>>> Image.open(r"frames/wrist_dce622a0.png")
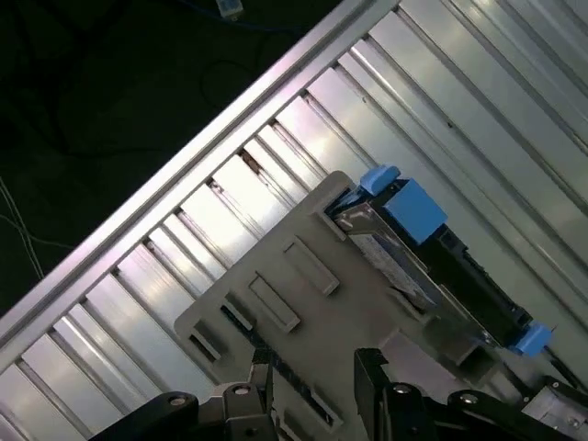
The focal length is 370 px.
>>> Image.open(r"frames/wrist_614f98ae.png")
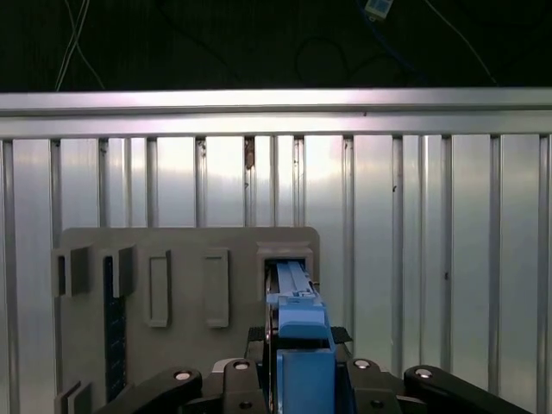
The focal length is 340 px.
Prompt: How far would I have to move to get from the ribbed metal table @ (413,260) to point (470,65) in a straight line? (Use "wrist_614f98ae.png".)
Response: roughly 109.2 cm

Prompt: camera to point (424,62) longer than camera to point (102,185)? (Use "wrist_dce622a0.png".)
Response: no

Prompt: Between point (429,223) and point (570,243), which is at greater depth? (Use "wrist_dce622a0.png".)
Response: point (570,243)

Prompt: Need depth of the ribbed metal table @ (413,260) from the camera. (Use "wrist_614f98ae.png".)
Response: roughly 28.0 cm

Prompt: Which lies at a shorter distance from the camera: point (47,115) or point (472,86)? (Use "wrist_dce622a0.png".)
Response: point (472,86)

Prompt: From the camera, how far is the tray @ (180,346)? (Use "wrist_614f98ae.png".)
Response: roughly 27.2 cm

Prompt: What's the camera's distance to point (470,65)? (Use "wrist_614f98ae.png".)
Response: roughly 109.4 cm

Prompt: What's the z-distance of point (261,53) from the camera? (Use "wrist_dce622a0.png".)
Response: roughly 117.8 cm

